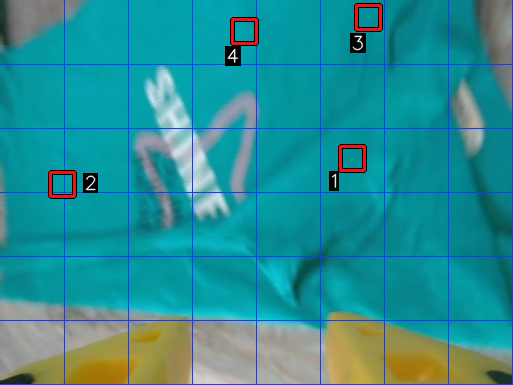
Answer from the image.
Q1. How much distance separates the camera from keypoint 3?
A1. 21.9 cm.

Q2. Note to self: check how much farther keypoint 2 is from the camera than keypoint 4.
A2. 14.7 cm.

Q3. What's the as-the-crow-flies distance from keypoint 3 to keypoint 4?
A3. 9.2 cm.

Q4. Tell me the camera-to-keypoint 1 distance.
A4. 22.5 cm.

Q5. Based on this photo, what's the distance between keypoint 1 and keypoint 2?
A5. 33.3 cm.

